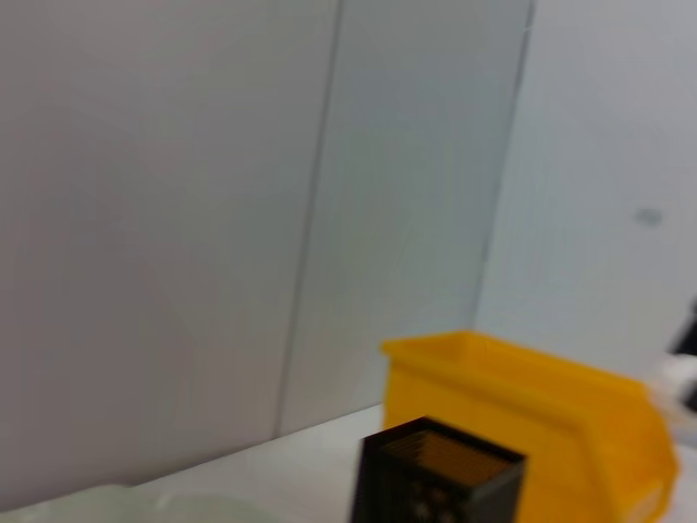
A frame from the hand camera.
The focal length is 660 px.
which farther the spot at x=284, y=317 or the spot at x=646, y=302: The spot at x=646, y=302
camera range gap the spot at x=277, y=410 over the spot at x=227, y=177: 11 cm
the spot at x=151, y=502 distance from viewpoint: 39 cm
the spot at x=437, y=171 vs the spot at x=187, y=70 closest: The spot at x=187, y=70
